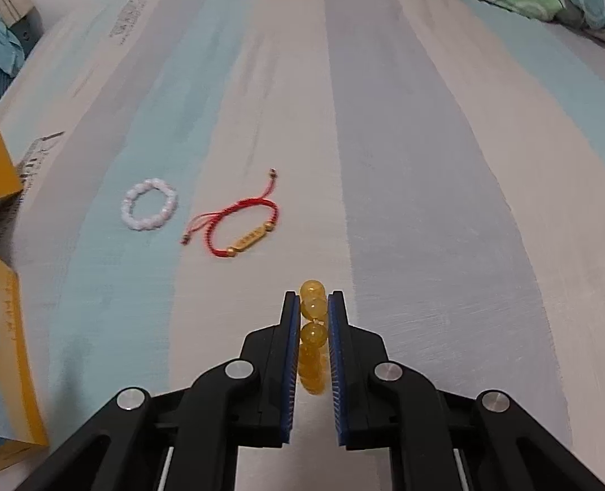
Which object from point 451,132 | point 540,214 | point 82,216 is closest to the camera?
point 540,214

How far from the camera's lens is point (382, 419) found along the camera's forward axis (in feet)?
0.233

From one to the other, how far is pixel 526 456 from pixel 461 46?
1.778 feet

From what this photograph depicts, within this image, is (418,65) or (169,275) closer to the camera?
(169,275)

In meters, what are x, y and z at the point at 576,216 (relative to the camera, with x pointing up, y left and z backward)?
(0.022, -0.256, -0.251)

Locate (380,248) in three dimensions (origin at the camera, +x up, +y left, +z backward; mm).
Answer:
(-2, -62, -275)

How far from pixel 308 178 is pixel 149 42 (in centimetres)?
57.5

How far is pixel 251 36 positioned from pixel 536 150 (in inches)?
19.19

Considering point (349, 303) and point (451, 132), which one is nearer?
point (349, 303)

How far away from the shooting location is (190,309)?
0.901 feet

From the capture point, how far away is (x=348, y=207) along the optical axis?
11.82 inches

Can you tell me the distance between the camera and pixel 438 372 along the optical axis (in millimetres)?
220

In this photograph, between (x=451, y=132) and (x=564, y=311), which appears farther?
(x=451, y=132)

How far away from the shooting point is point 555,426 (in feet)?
0.582

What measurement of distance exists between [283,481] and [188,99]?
0.472 metres

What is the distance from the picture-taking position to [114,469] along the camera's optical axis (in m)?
0.049

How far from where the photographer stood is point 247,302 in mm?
271

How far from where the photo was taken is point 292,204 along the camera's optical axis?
31.2cm

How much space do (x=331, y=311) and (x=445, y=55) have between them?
463 millimetres

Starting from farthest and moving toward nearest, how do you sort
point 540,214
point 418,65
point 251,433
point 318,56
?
point 318,56
point 418,65
point 540,214
point 251,433

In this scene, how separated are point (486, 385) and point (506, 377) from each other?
17 millimetres

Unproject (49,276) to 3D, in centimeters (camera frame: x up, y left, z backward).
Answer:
(-4.1, 28.9, -32.2)

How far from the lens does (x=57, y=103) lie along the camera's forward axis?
571 mm
